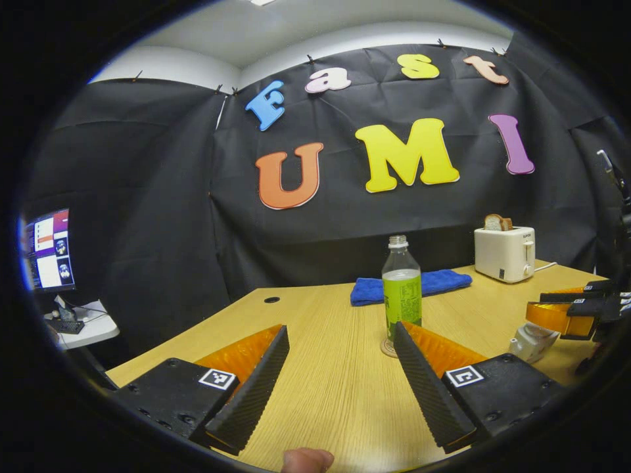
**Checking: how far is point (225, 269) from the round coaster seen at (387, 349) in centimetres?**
72.1 centimetres

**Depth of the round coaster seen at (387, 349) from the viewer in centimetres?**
25.7 centimetres

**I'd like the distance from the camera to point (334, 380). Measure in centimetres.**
21.0 centimetres

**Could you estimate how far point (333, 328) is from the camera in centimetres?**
37.0 centimetres

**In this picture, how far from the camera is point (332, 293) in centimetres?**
59.1 centimetres

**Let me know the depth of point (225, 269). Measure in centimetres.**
79.7 centimetres

